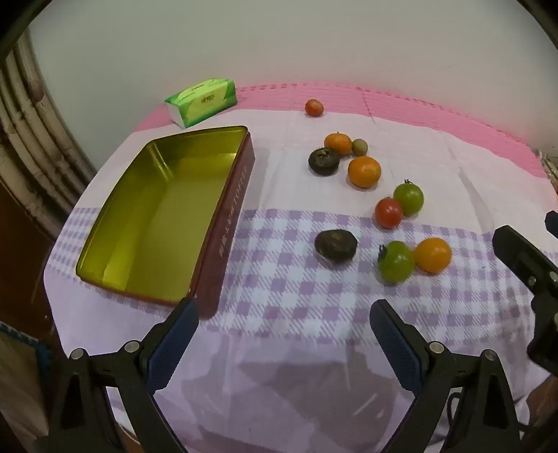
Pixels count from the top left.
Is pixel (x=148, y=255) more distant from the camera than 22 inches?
no
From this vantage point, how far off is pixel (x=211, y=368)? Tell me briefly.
The picture puts pixel (x=211, y=368) at a depth of 6.1 inches.
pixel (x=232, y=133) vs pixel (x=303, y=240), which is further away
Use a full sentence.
Of pixel (x=232, y=133) and pixel (x=303, y=240), the one farther from the camera is pixel (x=232, y=133).
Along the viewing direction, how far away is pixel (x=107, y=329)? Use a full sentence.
The distance between the camera and pixel (x=107, y=329) comes out to 7.0 inches.
